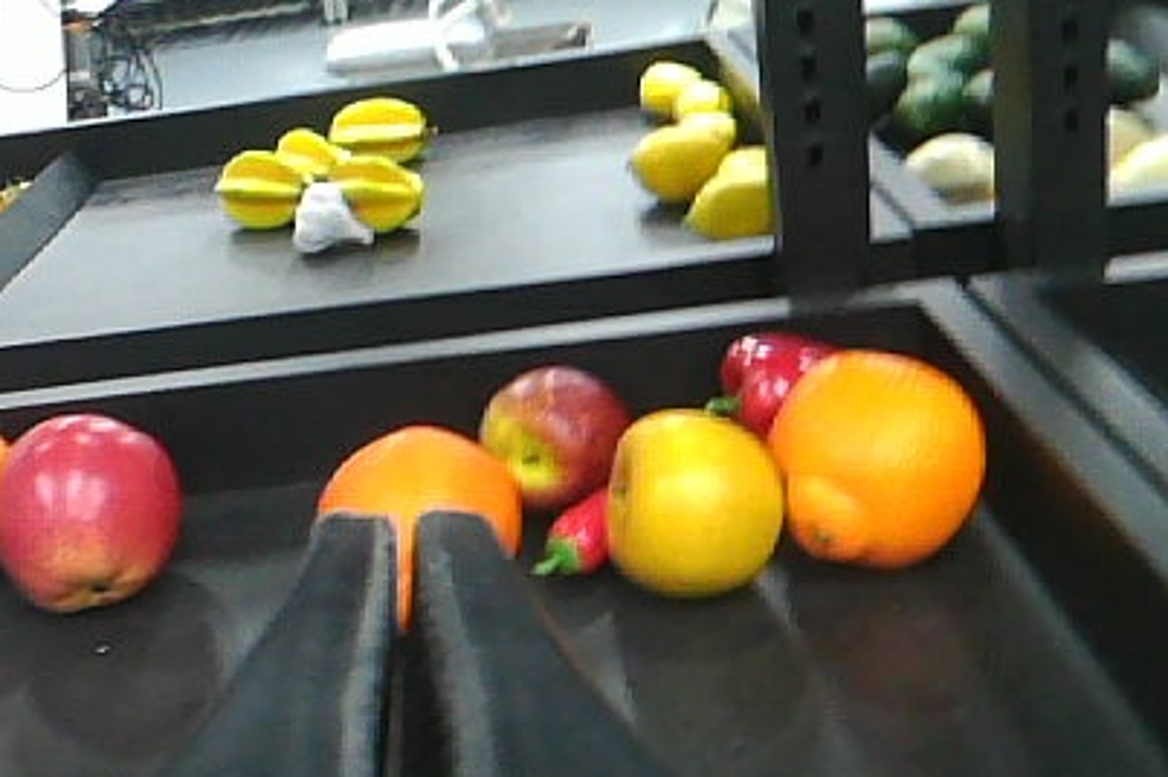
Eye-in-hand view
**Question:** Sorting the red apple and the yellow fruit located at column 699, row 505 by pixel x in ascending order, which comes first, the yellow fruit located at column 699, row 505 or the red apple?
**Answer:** the red apple

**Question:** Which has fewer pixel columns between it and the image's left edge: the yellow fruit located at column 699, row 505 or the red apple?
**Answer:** the red apple

